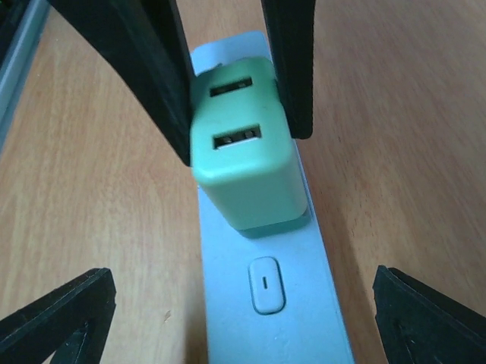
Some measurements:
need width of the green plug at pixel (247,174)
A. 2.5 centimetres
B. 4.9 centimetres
A. 2.5 centimetres
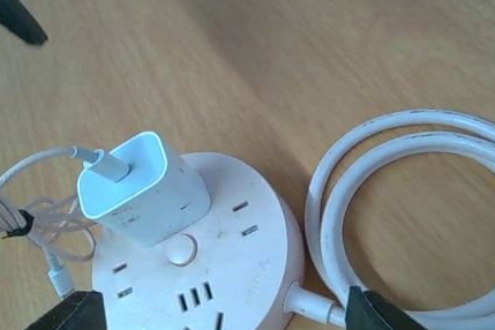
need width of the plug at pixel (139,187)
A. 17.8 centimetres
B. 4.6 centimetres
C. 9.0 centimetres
B. 4.6 centimetres
